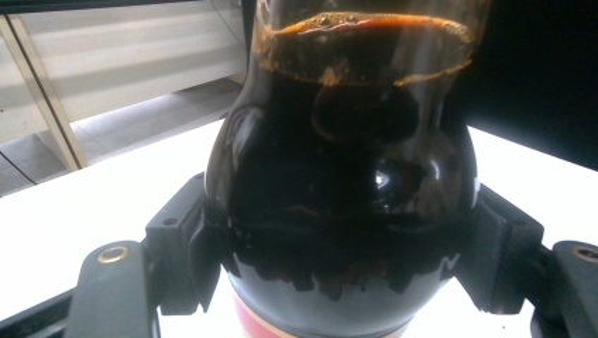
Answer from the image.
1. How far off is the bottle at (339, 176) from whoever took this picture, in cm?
5.2 cm
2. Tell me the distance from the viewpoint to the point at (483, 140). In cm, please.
41.2 cm
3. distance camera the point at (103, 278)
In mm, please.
59 mm
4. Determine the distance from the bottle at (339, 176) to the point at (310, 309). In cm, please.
3.1 cm
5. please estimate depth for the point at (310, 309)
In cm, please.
6.5 cm
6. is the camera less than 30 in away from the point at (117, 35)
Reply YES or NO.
NO
